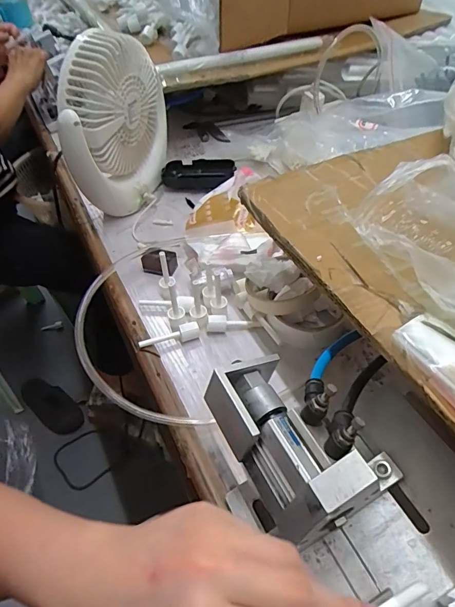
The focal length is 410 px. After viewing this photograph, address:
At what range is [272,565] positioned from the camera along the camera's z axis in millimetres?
198

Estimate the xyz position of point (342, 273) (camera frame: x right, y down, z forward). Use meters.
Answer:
(0.086, -0.023, 0.310)

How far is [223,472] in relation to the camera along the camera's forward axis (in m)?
0.353

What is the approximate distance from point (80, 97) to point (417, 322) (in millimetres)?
431

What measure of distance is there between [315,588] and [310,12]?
0.849 m

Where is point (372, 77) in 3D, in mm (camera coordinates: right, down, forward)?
(260, -404, 738)

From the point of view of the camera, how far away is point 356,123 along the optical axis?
58.2 centimetres

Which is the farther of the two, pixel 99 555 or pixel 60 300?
pixel 60 300

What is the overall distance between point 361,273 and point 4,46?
87.8 centimetres

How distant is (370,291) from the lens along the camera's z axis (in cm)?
29.2

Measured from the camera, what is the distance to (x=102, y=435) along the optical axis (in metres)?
1.116

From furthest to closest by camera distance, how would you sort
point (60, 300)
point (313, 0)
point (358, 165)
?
point (60, 300) > point (313, 0) > point (358, 165)

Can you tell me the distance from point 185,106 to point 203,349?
0.559 metres

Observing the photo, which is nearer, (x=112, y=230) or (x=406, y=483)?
(x=406, y=483)

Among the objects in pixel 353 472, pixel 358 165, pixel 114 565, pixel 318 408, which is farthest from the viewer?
pixel 358 165

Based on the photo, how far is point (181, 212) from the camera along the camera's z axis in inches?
24.08

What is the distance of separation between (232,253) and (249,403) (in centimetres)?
22.2

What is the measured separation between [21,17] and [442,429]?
1.462 m

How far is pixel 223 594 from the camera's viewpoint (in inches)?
7.09

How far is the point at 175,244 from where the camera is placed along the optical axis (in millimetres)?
539

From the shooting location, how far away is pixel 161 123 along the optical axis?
619mm

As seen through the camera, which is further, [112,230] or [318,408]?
[112,230]

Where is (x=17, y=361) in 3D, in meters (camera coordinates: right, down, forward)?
(-0.709, 0.197, 1.392)
